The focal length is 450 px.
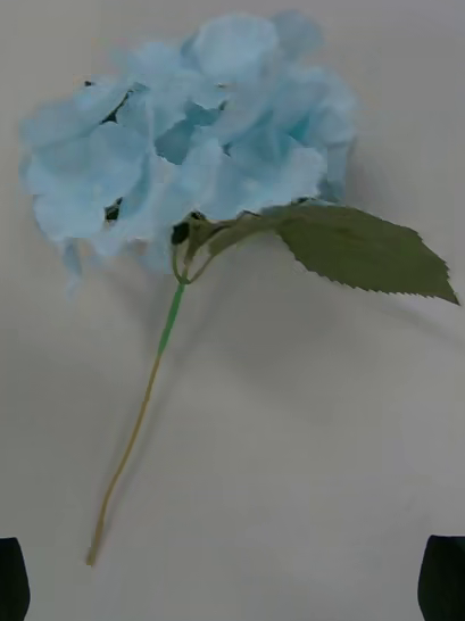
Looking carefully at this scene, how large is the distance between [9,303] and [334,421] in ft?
0.701

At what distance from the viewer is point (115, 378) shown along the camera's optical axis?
27.0 cm

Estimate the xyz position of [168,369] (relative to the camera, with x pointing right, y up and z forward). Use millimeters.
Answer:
(-38, -35, 262)

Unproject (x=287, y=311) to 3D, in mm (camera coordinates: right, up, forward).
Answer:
(30, -1, 246)

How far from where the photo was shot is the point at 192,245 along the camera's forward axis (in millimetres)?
247

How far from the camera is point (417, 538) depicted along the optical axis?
238mm

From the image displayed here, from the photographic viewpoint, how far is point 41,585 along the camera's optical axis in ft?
0.954

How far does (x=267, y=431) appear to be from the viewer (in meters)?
0.252

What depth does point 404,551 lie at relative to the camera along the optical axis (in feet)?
0.785

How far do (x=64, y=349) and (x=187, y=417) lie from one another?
89 millimetres

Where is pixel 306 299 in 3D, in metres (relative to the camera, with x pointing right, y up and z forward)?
(0.040, 0.006, 0.243)

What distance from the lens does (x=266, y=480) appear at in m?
0.253

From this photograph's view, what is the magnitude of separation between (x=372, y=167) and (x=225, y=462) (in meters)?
0.180

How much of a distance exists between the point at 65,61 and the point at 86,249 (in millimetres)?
111

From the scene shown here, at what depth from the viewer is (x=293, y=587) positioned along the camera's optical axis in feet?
0.831

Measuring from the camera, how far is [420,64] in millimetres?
226

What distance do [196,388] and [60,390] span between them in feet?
0.297

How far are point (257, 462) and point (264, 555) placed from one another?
57mm
